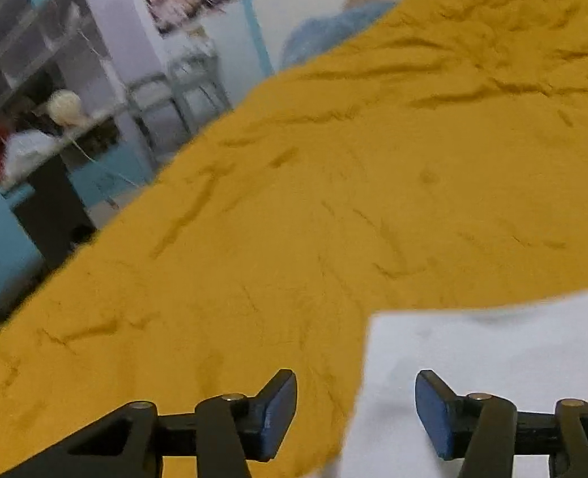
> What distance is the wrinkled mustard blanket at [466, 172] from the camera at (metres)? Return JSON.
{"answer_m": 0.395}
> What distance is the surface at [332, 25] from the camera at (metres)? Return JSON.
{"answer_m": 1.088}
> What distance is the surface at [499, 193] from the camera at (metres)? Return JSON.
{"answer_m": 0.336}
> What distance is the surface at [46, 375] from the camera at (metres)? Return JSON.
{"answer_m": 0.348}
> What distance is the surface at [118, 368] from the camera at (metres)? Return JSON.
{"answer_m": 0.322}
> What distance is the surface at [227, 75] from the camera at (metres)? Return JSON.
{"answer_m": 1.673}
